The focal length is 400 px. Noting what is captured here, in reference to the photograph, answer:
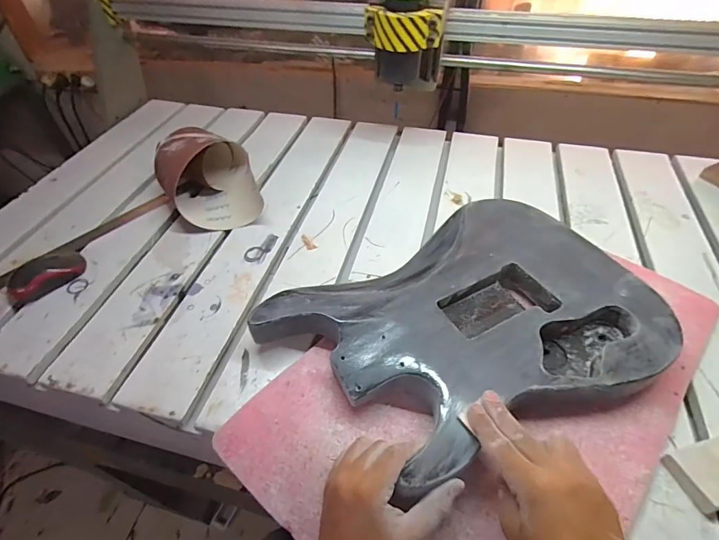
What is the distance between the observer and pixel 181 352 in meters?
0.482

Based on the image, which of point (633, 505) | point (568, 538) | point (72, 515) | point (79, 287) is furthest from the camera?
point (72, 515)

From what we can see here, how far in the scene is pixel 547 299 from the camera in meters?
0.484

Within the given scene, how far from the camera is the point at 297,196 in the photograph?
69.0 cm

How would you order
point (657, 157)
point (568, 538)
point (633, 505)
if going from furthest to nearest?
point (657, 157) > point (633, 505) > point (568, 538)

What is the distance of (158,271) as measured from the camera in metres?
0.572

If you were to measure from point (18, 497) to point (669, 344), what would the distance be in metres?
1.534

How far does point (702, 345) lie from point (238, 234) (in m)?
0.632

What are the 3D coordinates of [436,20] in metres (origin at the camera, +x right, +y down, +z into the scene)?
(0.113, -0.367, 0.588)

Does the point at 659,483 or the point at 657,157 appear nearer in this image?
the point at 659,483

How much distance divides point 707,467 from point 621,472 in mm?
77

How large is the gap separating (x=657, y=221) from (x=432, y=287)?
0.421 m

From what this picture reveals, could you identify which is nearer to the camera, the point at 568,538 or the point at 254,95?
the point at 568,538

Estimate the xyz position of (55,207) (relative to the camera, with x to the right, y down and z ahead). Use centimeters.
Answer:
(-51.1, -10.4, 65.9)

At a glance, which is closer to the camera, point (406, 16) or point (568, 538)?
point (568, 538)

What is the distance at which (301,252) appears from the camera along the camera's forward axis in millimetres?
598

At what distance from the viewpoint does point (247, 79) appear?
1.125 meters

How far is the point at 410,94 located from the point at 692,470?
2.848ft

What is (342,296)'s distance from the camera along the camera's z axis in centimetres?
47.1

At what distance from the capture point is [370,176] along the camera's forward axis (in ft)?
2.399

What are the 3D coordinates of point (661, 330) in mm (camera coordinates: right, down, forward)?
(324, 66, 434)

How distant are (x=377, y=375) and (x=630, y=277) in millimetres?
334

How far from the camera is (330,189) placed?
2.318 feet
